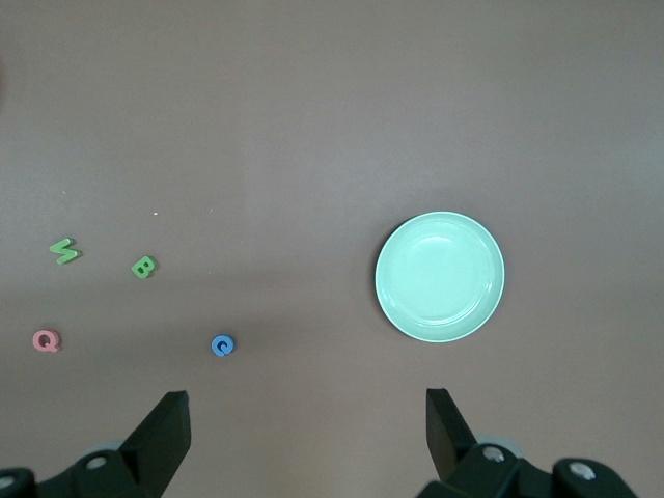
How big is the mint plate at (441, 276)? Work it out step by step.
Actual span ≈ 19.7 cm
Edges: (439, 212), (439, 342)
Span in the image = 342 - 212 = 130 px
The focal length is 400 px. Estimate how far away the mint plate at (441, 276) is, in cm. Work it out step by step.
Depth = focal length × actual span / span in the image = 400 × 19.7 / 130 = 60.6 cm
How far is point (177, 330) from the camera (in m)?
0.606
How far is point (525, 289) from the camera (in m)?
0.631
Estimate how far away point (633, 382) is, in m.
0.654
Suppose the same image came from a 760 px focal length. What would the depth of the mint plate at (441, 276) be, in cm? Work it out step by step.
Depth = focal length × actual span / span in the image = 760 × 19.7 / 130 = 115.2 cm
